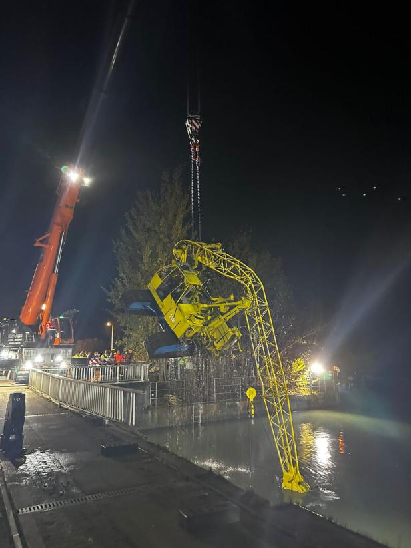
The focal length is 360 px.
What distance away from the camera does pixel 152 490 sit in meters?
5.21

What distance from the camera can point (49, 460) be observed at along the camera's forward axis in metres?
6.55

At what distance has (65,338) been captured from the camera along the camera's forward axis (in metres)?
23.3

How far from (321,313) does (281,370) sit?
18.4 metres

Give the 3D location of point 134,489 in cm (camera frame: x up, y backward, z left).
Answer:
(-310, -523, 102)

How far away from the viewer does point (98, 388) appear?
1047 cm

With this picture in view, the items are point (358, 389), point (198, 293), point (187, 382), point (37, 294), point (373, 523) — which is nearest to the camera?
point (373, 523)

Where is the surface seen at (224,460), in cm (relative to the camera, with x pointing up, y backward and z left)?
(-462, -905, -47)

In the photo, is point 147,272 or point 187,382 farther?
point 147,272

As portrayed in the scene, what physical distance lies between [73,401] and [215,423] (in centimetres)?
527

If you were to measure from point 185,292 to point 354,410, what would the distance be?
12519 mm

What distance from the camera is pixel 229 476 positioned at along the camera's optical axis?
7.76 meters

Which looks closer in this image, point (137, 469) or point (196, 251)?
point (137, 469)

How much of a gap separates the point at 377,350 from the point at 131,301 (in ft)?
115

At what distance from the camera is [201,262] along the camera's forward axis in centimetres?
926

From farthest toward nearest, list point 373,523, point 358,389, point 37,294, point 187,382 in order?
point 358,389
point 37,294
point 187,382
point 373,523

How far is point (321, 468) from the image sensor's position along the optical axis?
8.42m

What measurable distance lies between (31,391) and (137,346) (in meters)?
5.33

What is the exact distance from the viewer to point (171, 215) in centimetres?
2038

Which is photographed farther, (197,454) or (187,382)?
(187,382)

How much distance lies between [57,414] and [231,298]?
21.9 feet

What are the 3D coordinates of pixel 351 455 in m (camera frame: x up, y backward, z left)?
(-4.73, -9.49, -3.82)

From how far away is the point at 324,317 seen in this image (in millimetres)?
25297
